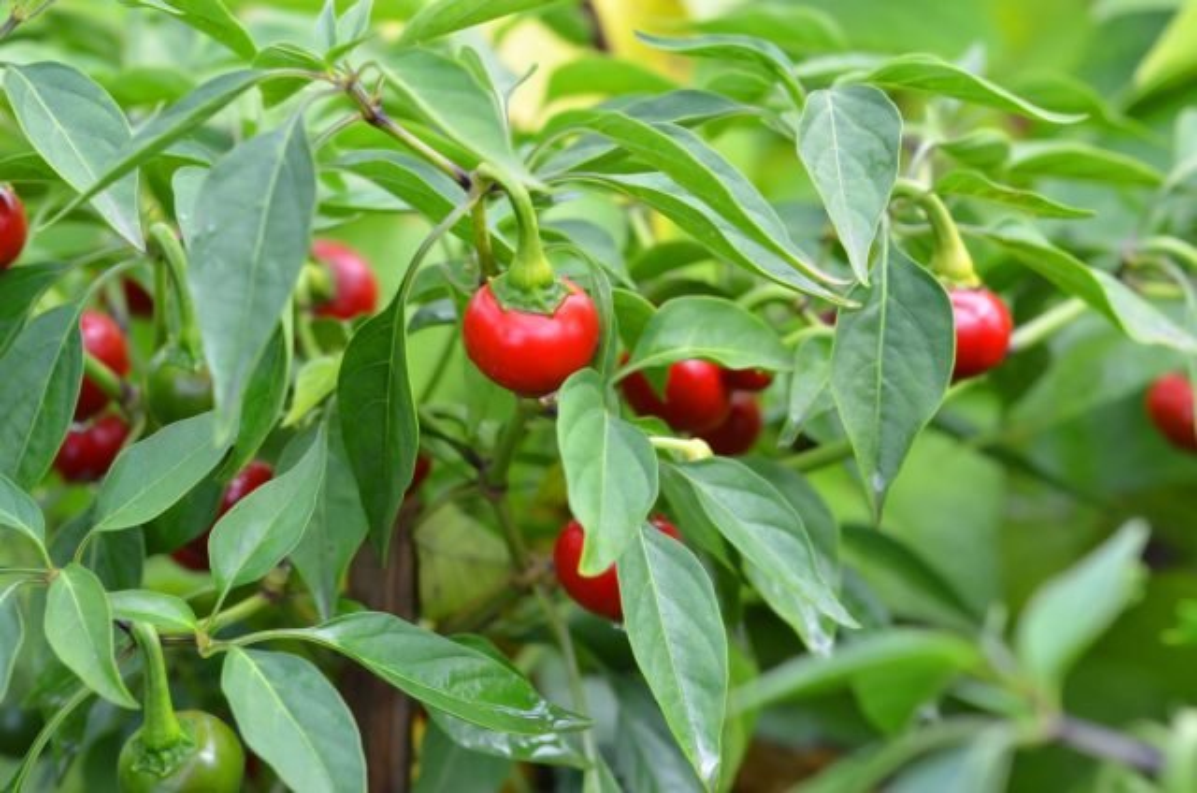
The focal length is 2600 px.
the ripe red pepper at 530,341 longest visible dimension (centimetres): 2.6
the green leaf at 251,255 length estimate (centimetres): 5.5
the plant stem at 180,285 end-to-end length (centimetres): 3.0
